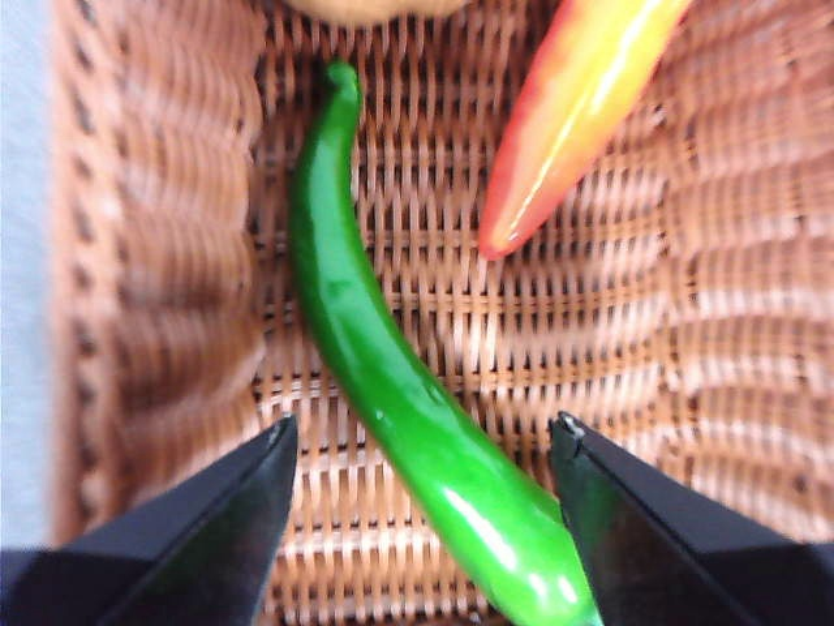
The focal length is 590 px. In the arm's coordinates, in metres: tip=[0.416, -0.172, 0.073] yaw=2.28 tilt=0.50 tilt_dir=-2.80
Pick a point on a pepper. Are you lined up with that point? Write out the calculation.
Pepper: at (392, 378)
Where the gripper would land: (410, 426)
Offset right in the picture: about -0.005 m
Offset up in the picture: about 0.013 m
Picture right, in the arm's axes = (cos(yaw), sin(yaw)) = (cos(2.28), sin(2.28)) = (-0.651, 0.759)
Picture up, in the arm's axes = (-sin(yaw), cos(yaw)) = (-0.759, -0.651)
Move = offset right * picture right + offset up * picture up = -0.005 * (-0.651, 0.759) + 0.013 * (-0.759, -0.651) = (-0.007, -0.012) m
New position = tip + move = (0.416, -0.172) + (-0.007, -0.012) = (0.409, -0.184) m
Distance to move = sqrt((-0.007)^2 + (-0.012)^2) = 0.014 m
Lined up (within 0.02 m)? 0.014 < 0.02, so yes
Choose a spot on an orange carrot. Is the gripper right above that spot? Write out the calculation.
Orange carrot: at (574, 111)
Where the gripper would land: (410, 426)
Offset right in the picture: about 0.046 m
Offset up in the picture: about 0.087 m
Picture right, in the arm's axes = (cos(yaw), sin(yaw)) = (cos(2.28), sin(2.28)) = (-0.651, 0.759)
Picture up, in the arm's axes = (-sin(yaw), cos(yaw)) = (-0.759, -0.651)
Move = offset right * picture right + offset up * picture up = 0.046 * (-0.651, 0.759) + 0.087 * (-0.759, -0.651) = (-0.096, -0.022) m
New position = tip + move = (0.416, -0.172) + (-0.096, -0.022) = (0.320, -0.194) m
Distance to move = sqrt((-0.096)^2 + (-0.022)^2) = 0.098 m
Lined up (within 0.02 m)? 0.098 >= 0.02, so no
